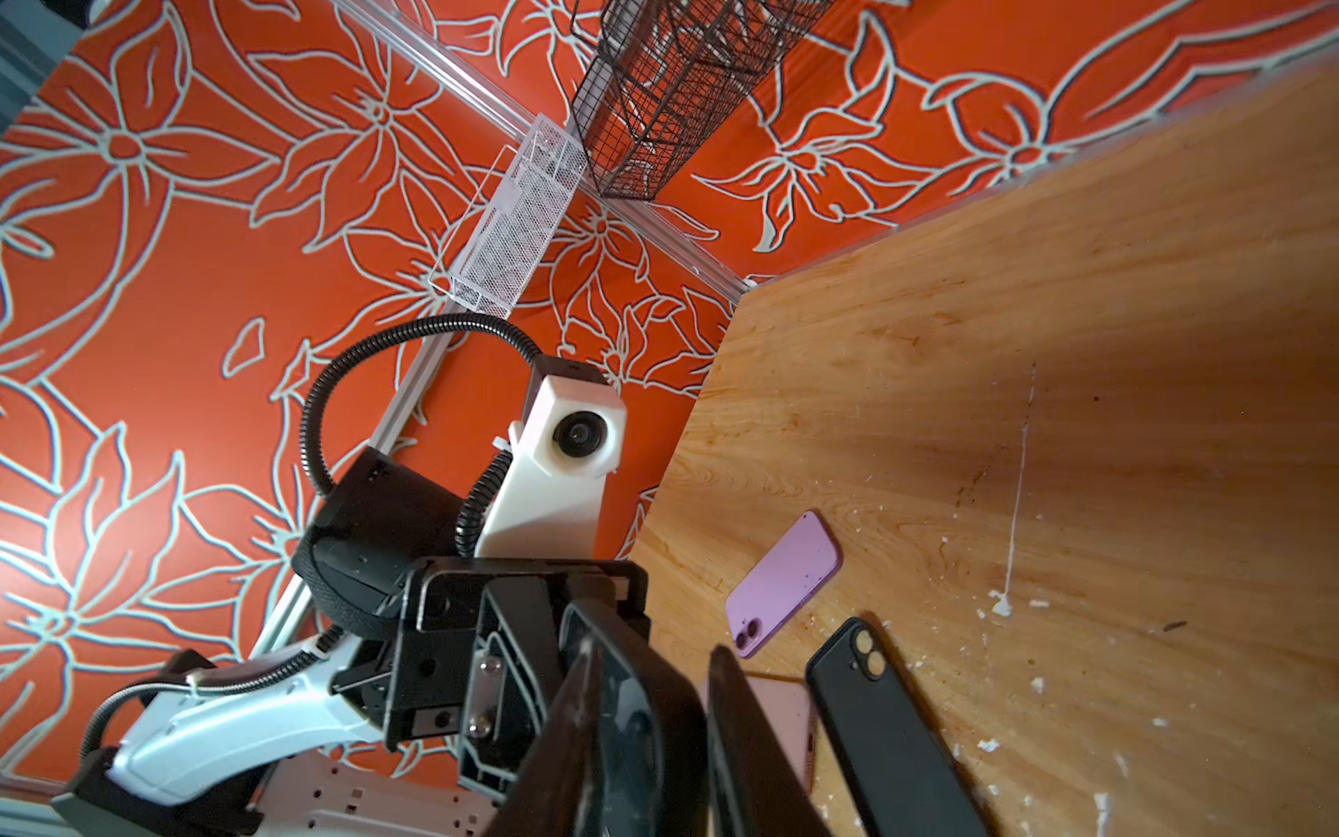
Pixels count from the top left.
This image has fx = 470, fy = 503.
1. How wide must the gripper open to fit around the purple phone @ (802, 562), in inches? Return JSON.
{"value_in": 2.5}
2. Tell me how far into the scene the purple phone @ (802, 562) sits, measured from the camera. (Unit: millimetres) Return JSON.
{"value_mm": 456}
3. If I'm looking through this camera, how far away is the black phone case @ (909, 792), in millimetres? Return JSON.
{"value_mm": 298}
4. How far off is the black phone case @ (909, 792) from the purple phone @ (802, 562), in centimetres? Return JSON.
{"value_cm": 18.1}
